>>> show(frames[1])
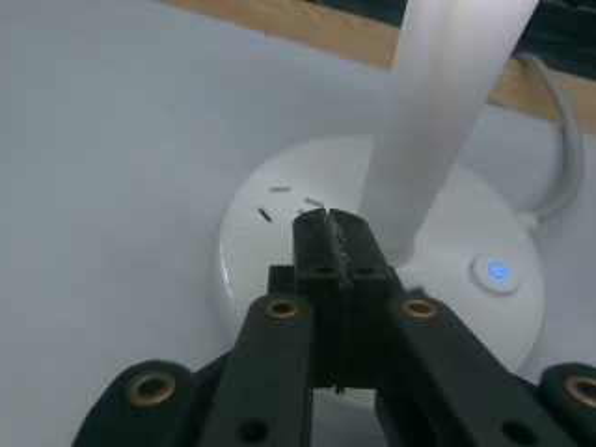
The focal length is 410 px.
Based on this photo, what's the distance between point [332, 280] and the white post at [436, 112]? approx. 1.7 in
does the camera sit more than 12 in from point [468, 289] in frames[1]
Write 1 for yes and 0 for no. 0
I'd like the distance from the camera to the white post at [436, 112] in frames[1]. approx. 3.5 in
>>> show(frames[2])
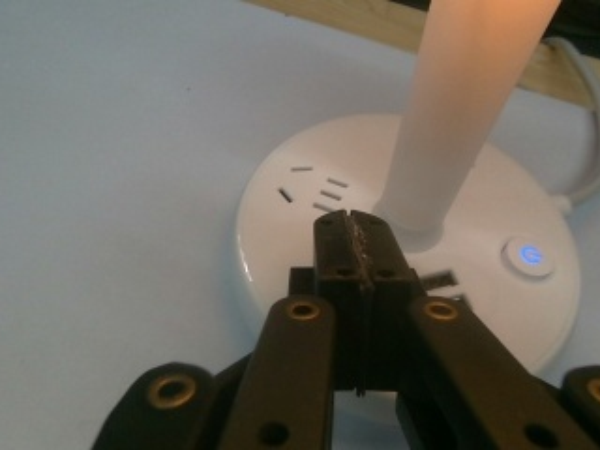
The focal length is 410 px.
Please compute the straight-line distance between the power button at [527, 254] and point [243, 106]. approx. 5.9 in
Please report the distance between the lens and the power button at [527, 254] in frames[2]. approx. 5.1 in
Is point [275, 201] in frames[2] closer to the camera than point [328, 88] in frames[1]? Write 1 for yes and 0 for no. 1
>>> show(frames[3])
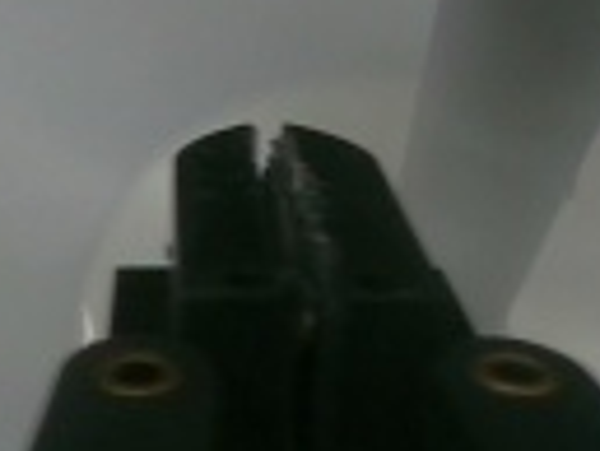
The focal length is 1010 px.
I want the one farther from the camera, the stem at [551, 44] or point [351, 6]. point [351, 6]
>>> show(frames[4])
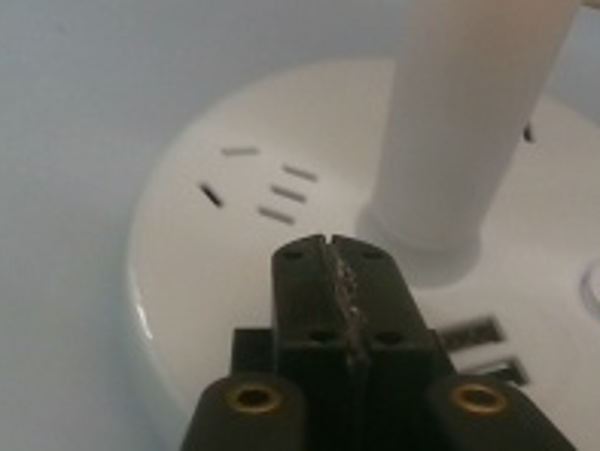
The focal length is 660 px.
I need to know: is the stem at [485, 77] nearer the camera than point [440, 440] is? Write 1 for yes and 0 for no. 0
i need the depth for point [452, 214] approx. 4.5 in
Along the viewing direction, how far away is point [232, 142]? approx. 5.8 in
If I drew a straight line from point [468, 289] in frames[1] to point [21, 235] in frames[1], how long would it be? approx. 7.1 in
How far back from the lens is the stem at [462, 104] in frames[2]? approx. 3.4 in
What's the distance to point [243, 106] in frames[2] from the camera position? approx. 8.4 in
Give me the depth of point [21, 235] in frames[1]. approx. 6.7 in
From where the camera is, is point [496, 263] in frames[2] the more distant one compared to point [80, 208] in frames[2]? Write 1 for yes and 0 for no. 0
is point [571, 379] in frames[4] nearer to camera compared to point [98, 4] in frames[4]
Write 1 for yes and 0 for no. 1
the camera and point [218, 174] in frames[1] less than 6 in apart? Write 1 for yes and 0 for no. 0
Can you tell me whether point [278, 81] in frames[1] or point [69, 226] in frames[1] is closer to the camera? point [69, 226] in frames[1]
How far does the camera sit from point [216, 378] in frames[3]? approx. 2.7 in
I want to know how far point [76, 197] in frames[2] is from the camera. approx. 6.9 in
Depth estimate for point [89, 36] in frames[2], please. approx. 9.6 in
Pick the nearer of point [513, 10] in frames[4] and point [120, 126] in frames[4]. point [513, 10] in frames[4]
